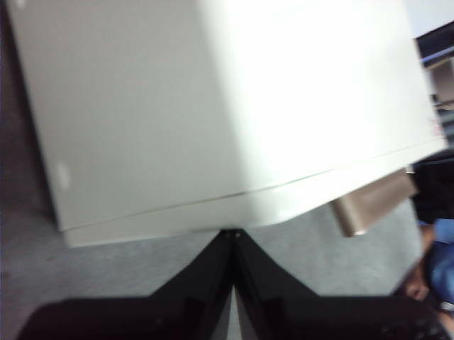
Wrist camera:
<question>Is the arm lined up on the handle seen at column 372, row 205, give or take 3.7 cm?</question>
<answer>no</answer>
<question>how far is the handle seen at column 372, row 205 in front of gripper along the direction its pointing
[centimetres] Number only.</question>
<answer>7.5</answer>
